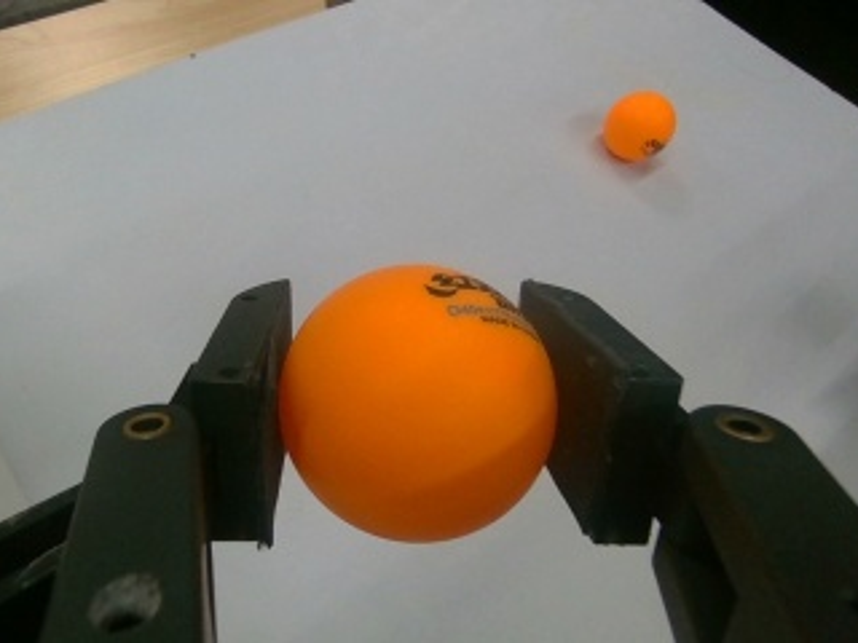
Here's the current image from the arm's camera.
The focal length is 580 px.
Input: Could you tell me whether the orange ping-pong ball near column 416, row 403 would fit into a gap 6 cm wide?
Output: yes
